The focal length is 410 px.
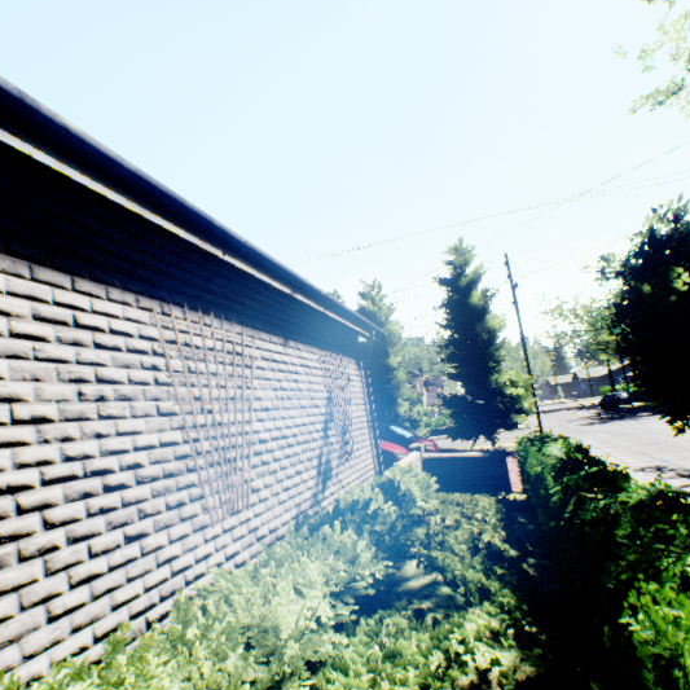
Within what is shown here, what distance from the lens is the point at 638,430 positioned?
77.7 feet

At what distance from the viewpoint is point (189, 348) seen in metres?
3.60

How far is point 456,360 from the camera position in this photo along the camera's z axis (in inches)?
921

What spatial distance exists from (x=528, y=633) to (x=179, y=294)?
4.71 m

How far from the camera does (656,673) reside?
2.03 meters

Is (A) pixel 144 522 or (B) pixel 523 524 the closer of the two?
(A) pixel 144 522

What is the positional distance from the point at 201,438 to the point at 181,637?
1.51 metres

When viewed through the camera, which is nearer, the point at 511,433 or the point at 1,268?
the point at 1,268

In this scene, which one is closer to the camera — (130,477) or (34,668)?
(34,668)

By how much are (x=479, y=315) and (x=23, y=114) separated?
23.2 m

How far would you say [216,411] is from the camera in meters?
3.78

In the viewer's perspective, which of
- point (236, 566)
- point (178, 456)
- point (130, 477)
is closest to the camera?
point (130, 477)

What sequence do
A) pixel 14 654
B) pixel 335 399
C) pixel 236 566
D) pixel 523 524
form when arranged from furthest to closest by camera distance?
1. pixel 523 524
2. pixel 335 399
3. pixel 236 566
4. pixel 14 654

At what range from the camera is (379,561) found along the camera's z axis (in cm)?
455

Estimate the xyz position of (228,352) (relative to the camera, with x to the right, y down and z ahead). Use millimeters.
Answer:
(-1172, 87, 4151)

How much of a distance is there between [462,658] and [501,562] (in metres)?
3.13

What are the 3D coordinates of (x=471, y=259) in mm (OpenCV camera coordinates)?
(7394, -4930, 24511)

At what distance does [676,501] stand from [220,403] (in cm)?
451

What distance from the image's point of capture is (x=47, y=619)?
2076 mm

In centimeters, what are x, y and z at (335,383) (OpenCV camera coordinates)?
(-16, 67, 694)

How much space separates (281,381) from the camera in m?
5.13

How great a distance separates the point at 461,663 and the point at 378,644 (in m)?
0.73

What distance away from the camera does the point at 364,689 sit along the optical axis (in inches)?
118
